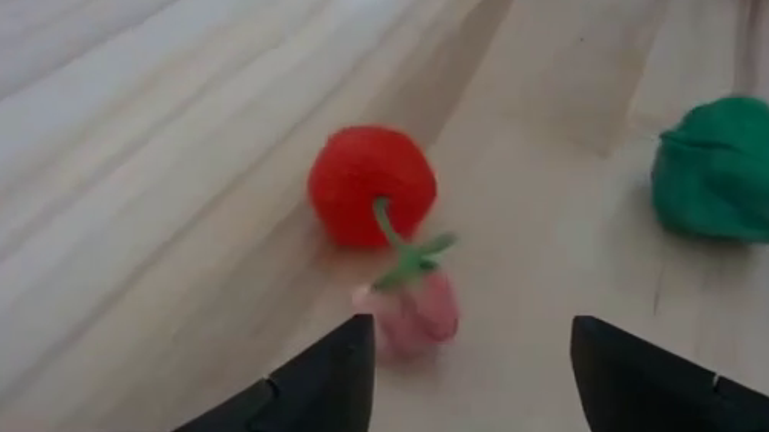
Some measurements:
remaining end effector advance to the red fruit at (x=369, y=166)?
a) 3 cm
b) 5 cm
b
In the left-right direction, how far is the red fruit at (x=369, y=166) from the fingers?
a) 3 cm to the left
b) 3 cm to the right
a
